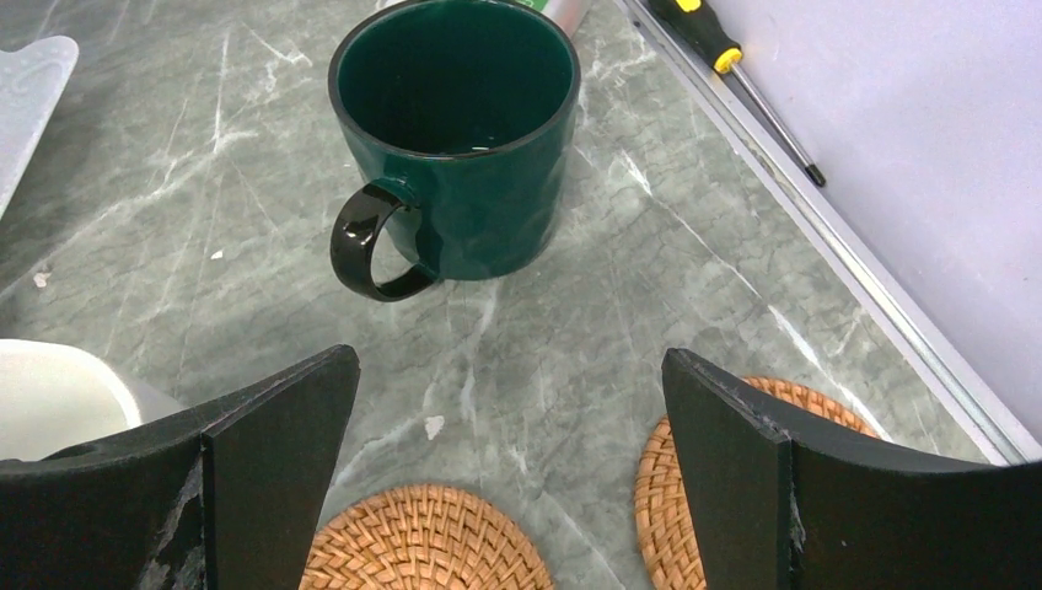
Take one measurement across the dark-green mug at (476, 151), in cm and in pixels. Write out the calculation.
Real span ≈ 7.4 cm
Edge pixels: (350, 151), (564, 151)
Span in pixels = 564 - 350 = 214 px
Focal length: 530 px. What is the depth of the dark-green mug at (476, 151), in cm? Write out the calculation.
Distance from the camera = focal length * real span / span in pixels = 530 * 7.4 / 214 = 18.3 cm
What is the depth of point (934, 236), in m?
0.257
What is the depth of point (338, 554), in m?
0.181
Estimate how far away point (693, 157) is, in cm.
28.3
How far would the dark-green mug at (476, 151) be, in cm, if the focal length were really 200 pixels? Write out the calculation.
Distance from the camera = focal length * real span / span in pixels = 200 * 7.4 / 214 = 6.9 cm
